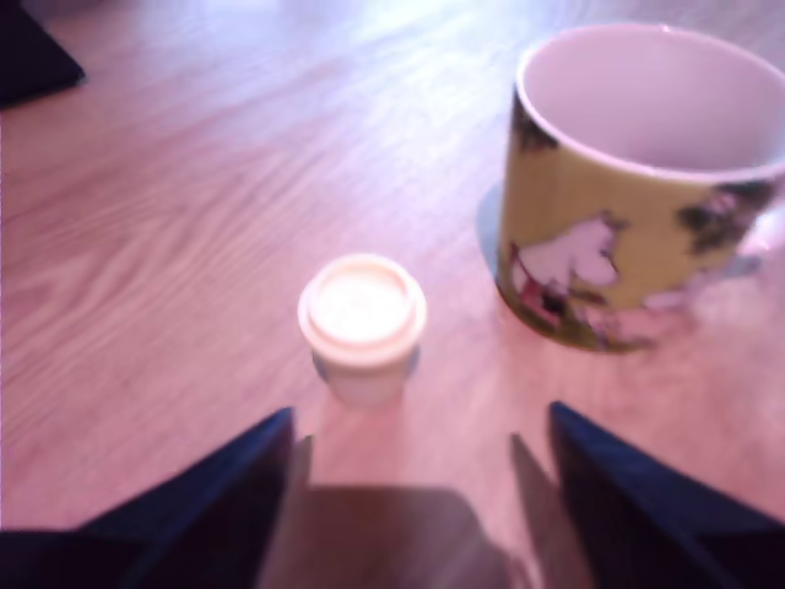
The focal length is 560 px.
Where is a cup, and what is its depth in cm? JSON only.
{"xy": [647, 150], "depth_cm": 20.8}
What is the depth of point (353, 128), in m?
0.289
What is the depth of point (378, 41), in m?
0.352
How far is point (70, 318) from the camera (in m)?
0.205
